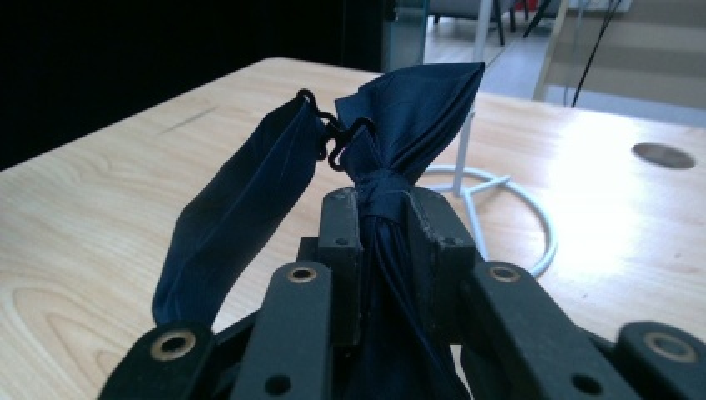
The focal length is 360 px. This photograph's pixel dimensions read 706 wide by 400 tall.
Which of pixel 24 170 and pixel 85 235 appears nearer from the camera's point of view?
pixel 85 235

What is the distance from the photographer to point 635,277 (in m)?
0.230

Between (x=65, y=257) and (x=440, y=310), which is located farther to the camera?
(x=65, y=257)

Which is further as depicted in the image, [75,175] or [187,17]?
[187,17]

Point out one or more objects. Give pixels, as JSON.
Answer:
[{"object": "bow tie", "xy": [417, 109]}, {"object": "neck strap", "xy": [242, 219]}, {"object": "small black hook", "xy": [333, 137]}]

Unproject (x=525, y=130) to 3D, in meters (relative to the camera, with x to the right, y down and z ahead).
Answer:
(0.187, -0.074, 0.391)

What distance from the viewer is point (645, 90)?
48.43 inches

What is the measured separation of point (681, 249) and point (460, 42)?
314.9cm

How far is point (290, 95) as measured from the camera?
0.477 meters

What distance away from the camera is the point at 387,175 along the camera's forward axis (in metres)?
0.116

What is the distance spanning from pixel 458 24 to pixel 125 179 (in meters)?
3.794

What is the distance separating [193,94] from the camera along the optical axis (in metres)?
0.490

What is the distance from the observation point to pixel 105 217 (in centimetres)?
28.7

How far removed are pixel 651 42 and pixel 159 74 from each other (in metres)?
1.580

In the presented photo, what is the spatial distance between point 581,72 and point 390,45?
73.2 centimetres

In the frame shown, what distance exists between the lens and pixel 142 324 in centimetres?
20.9

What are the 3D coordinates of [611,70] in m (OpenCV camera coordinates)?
(0.898, -0.445, 1.242)

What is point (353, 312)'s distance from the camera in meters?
0.077
